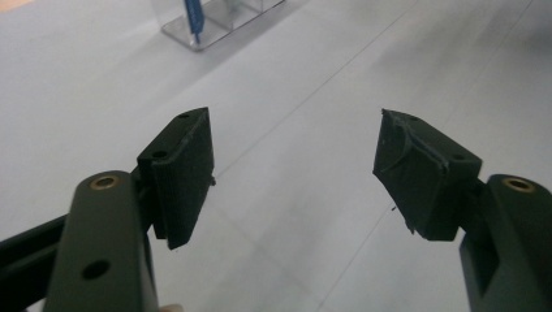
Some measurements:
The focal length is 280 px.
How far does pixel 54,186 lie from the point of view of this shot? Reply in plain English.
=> The image puts pixel 54,186 at a depth of 17.6 centimeters.
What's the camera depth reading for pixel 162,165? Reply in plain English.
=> As far as I can tell, pixel 162,165 is 7.4 centimeters from the camera.
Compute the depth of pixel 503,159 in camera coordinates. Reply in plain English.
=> Measured from the camera, pixel 503,159 is 19.1 centimeters away.
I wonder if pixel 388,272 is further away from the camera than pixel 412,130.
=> Yep
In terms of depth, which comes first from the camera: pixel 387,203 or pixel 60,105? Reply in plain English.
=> Between pixel 387,203 and pixel 60,105, the lens is nearest to pixel 387,203.
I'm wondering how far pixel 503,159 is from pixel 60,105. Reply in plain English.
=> The actual distance between pixel 60,105 and pixel 503,159 is close to 32.2 centimeters.
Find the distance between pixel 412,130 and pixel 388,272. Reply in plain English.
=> The vector from pixel 412,130 to pixel 388,272 has a length of 9.3 centimeters.
